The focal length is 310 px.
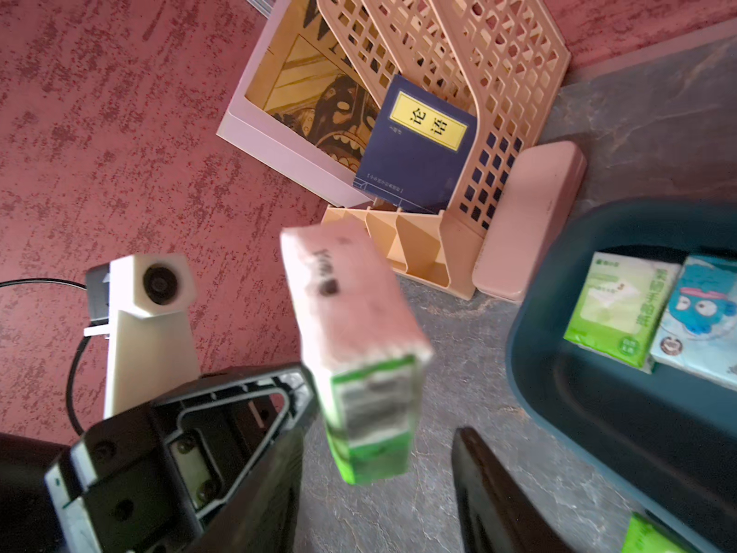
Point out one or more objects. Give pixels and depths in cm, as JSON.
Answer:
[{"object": "file rack", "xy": [487, 71], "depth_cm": 32.2}, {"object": "box", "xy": [534, 335], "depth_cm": 25.8}, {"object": "green packet", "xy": [358, 344], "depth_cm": 7.0}, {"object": "blue book", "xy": [415, 143], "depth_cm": 38.1}, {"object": "pink case", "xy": [529, 215], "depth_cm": 31.9}]

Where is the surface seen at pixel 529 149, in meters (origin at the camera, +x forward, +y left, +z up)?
(0.347, -0.182, 0.135)

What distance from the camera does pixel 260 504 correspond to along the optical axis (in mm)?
71

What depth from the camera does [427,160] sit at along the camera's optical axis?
38.4 centimetres

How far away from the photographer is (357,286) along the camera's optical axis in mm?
81

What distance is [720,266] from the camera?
7.56 inches

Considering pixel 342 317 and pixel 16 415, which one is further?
pixel 16 415

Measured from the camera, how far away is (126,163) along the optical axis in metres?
0.467

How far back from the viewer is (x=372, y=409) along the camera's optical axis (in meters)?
0.079

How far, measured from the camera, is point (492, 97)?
1.091 ft

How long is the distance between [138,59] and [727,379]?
704 millimetres

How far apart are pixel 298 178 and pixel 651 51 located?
0.445m

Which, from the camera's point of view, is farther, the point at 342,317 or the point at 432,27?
the point at 432,27

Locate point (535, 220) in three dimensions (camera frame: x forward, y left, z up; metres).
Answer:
(0.311, -0.169, 0.053)

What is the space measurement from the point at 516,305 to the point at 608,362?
9.6 centimetres

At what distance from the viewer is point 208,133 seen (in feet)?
1.675

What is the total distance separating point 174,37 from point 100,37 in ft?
0.302

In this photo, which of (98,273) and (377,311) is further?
(98,273)
